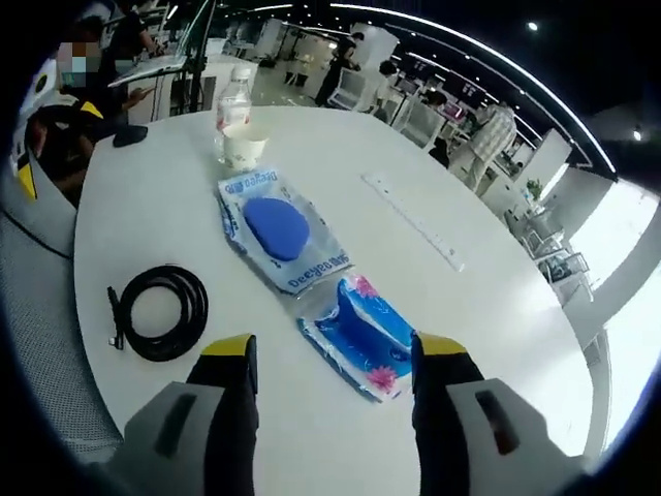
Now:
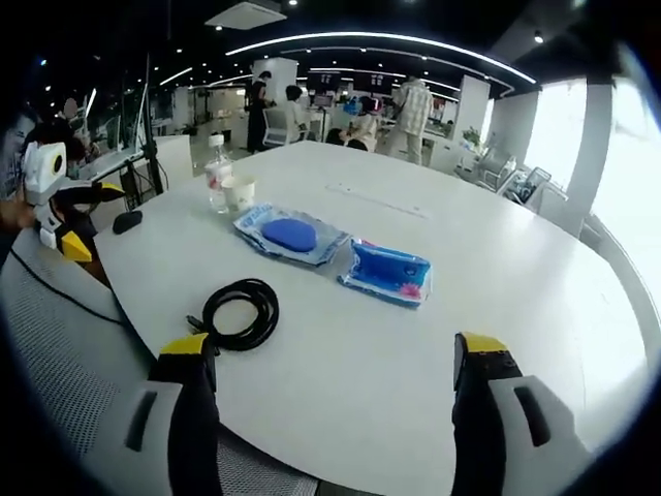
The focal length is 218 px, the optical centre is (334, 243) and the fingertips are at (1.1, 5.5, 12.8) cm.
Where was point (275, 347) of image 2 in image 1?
[177, 371]
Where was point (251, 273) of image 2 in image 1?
[201, 260]
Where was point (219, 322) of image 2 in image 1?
[137, 313]
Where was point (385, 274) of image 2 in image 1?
[363, 343]
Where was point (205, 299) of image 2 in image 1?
[136, 273]
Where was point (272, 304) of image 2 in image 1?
[197, 319]
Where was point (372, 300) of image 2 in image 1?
[328, 369]
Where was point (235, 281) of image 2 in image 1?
[168, 265]
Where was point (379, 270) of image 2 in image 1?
[357, 336]
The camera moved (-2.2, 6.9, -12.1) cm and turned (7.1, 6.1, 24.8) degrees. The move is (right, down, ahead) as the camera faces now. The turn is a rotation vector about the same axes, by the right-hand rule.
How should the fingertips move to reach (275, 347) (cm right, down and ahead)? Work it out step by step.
Match in image 1: (177, 371)
Lens distortion: too large to triangulate
Estimated depth ≈ 22.8 cm
Right of the camera ≈ -6.9 cm
Down from the camera ≈ 12.2 cm
From the fingertips = (right, down, depth) − fingertips = (-6.9, 12.2, 22.8) − (1.1, 5.5, 12.8) = (-8.0, 6.7, 10.0) cm
Between the fingers? no
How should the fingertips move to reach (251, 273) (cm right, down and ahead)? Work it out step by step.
Match in image 1: (201, 260)
Lens distortion: too large to triangulate
Estimated depth ≈ 32.1 cm
Right of the camera ≈ -12.9 cm
Down from the camera ≈ 4.6 cm
From the fingertips = (right, down, depth) − fingertips = (-12.9, 4.6, 32.1) − (1.1, 5.5, 12.8) = (-14.0, -0.9, 19.3) cm
Between the fingers? no
